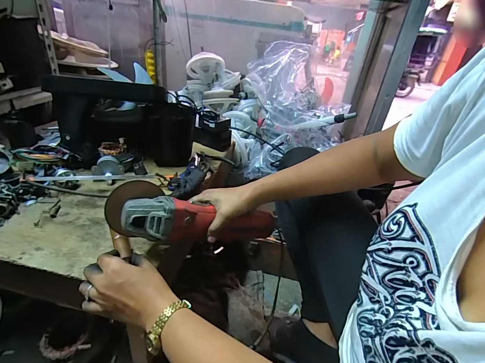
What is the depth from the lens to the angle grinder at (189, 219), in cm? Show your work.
Opposite edges: (105, 202), (269, 235)
Real span across the line of sight ≈ 28.3 cm
Apparent span = √((269 − 105)² + (235 − 202)²) = 167 px
Focal length ≈ 270 px
Depth = focal length × real span / apparent span = 270 × 28.3 / 167 = 45.8 cm
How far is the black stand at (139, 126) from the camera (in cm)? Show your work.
Opposite edges: (53, 115), (193, 126)
Real span across the line of sight ≈ 34.7 cm
Apparent span = √((193 − 53)² + (126 − 115)²) = 140 px
Depth = focal length × real span / apparent span = 270 × 34.7 / 140 = 66.9 cm
